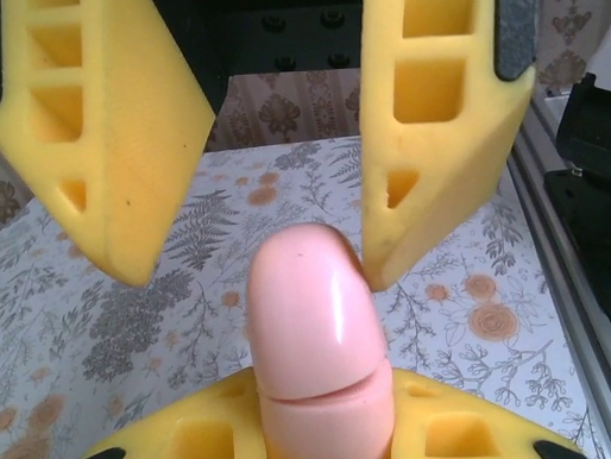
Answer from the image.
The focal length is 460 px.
What distance is there between the pink charging case at (310, 307) and the spot at (579, 299)? Use centimetres. Roughly is fine.
Answer:
40 cm
Compute the depth of the pink charging case at (310, 307) in camera coordinates. Use centimetres. Roughly is fine.
Answer:
6 cm
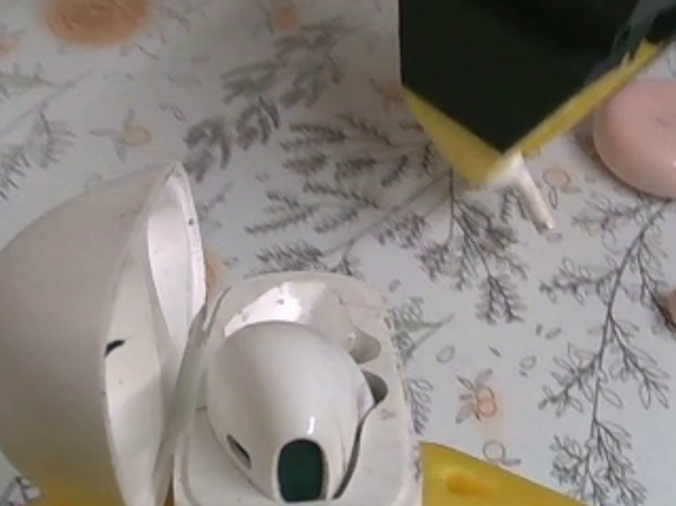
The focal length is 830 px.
What distance is there between the seated earbud at (287, 422) and the pink disc at (668, 136)? Use centimetres. Roughly is fine.
Answer:
25 cm
Compute the depth of the pink disc at (668, 136) in camera coordinates. Use centimetres. Roughly is fine.
Answer:
28 cm
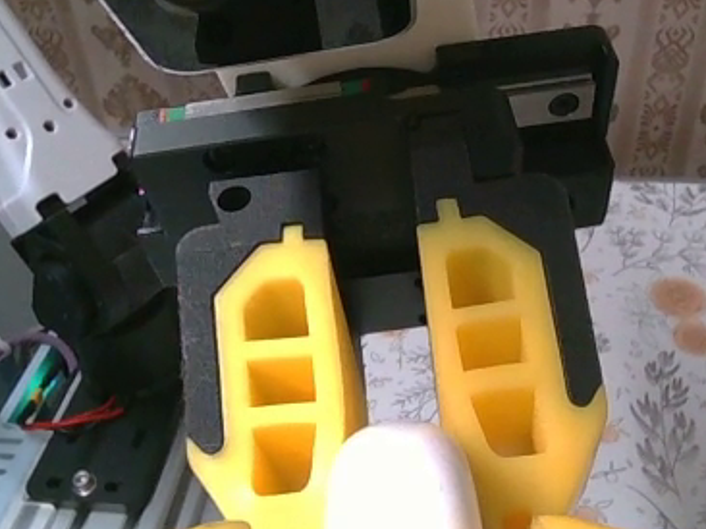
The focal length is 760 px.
What distance is there between the spot at (575, 20) and the spot at (423, 400)? Use centimetres. Roughly is fine.
Answer:
37 cm
Compute the depth of the spot at (440, 70) in camera coordinates. Use centimetres. Roughly is fine.
Answer:
16 cm
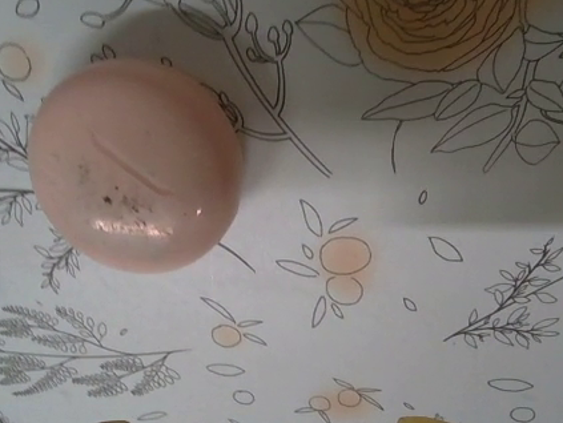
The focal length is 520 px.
What distance is there between the spot at (527, 150) and the pink case at (137, 165)? Use centimetres. Roughly is fine.
Answer:
8 cm
Compute the depth of the pink case at (137, 165) in camera coordinates. Use centimetres. Roughly is fine.
Answer:
11 cm
